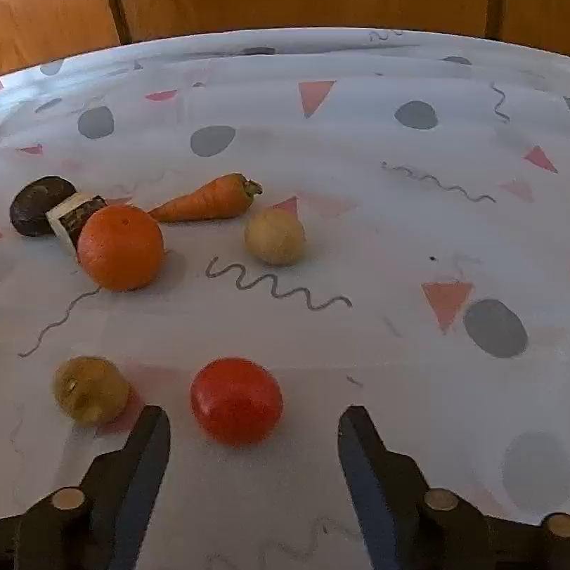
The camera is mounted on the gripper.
- If the gripper fingers can only open to 0.01m, is the tomato located at (236, 398) narrow enough to fit between them?
1) No
2) Yes
- 1
- Pick up or down. In the frame, which way is the dark round fruit located at (29, 207) from the tomato located at (236, 398)?
1) up
2) down
- 1
- In this photo, with respect to the tomato located at (236, 398), does the dark round fruit located at (29, 207) appear left or right?
1) left
2) right
- 1
